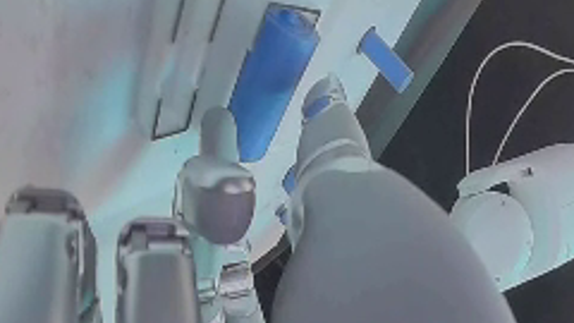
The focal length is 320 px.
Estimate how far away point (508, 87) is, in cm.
58.2
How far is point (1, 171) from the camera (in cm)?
8.6
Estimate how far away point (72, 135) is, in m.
0.104
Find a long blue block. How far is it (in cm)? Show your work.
Position in the image: (269, 77)
Endpoints: (242, 71), (292, 93)
Size in pixels = √((292 - 242)² + (93 - 71)²) = 55 px
True size ≈ 2.4 cm
Depth = focal length · true size / size in pixels = 320 · 2.4 / 55 = 14.0 cm
